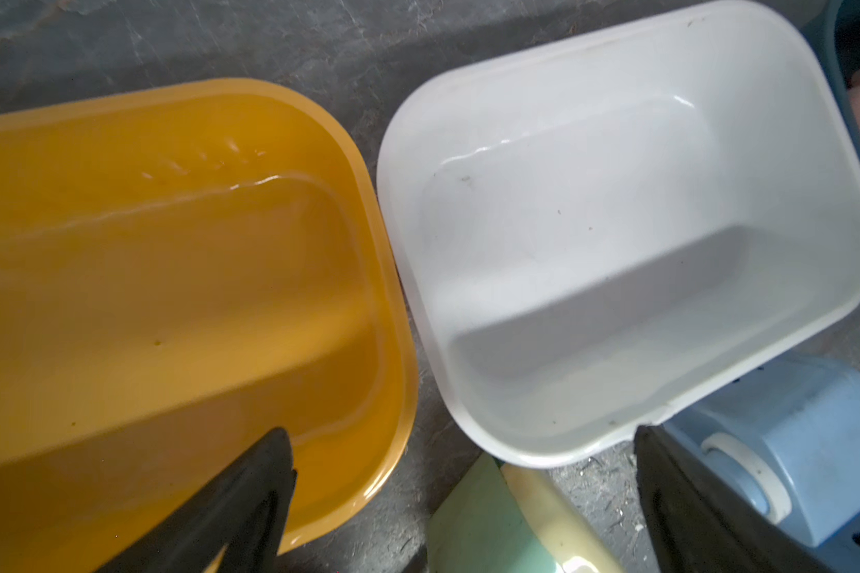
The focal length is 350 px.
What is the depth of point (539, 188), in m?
0.22
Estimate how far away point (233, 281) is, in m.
0.18
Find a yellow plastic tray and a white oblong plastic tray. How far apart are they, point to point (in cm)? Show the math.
Yellow plastic tray: pixel (181, 299), depth ≈ 17.8 cm
White oblong plastic tray: pixel (628, 206), depth ≈ 22.8 cm
Offset in the image plane ≈ 26.0 cm
Depth offset = 22.8 - 17.8 = 5.0 cm
Distance = √(offset in the image plane² + depth offset²) = √(26.0² + 5.0²) = 26.5 cm
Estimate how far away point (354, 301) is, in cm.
19.2
